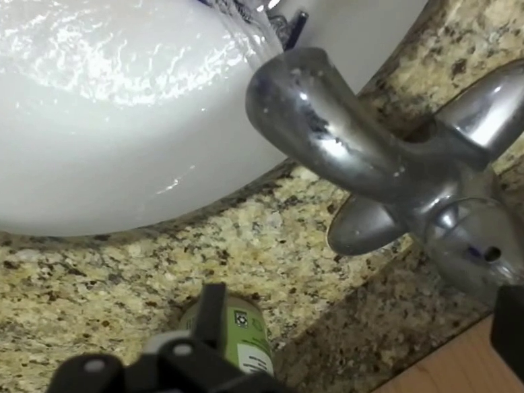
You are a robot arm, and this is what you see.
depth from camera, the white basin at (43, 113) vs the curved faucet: farther
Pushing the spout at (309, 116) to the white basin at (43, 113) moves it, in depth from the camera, farther
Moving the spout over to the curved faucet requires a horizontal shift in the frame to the right.
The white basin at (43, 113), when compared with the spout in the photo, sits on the left.
